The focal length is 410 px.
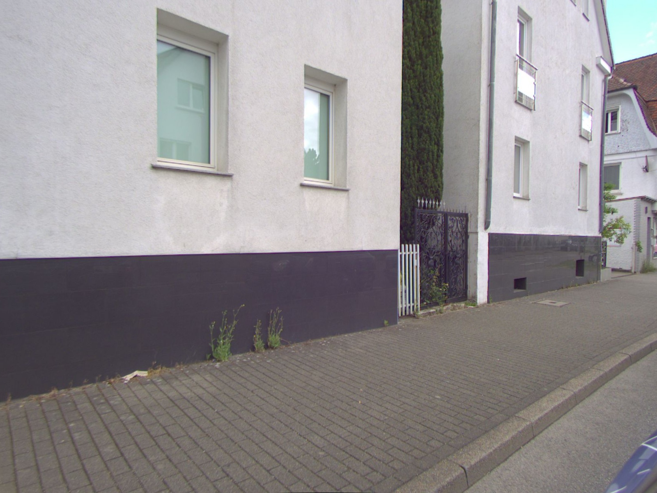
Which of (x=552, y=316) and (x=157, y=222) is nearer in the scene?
(x=157, y=222)

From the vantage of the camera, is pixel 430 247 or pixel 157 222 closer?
pixel 157 222

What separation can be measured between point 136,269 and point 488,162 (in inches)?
286

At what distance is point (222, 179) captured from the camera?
14.6 ft

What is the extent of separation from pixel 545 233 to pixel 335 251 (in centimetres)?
767

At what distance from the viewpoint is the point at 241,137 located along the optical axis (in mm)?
4590

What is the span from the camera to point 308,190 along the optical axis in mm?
5254

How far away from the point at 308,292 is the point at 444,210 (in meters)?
3.86

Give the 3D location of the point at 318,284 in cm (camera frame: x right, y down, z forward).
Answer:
(-13, 47, 536)

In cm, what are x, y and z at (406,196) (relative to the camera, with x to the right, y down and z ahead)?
(150, -91, 782)

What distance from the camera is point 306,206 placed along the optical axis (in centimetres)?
524

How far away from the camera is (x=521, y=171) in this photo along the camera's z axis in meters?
10.1

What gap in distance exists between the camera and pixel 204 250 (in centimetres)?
433

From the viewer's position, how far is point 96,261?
364 cm

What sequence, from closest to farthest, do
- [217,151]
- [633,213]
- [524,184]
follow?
[217,151] → [524,184] → [633,213]

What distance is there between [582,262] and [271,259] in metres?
12.2

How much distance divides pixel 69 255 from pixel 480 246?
733 cm

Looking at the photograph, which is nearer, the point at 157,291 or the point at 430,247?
the point at 157,291

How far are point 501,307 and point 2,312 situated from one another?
7783 mm

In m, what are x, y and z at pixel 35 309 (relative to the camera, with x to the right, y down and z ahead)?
(-2.39, 0.49, 3.33)

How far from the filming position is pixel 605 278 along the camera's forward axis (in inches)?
574

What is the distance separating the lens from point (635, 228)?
19.0 meters

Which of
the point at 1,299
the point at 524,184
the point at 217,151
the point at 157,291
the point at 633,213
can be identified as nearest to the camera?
the point at 1,299
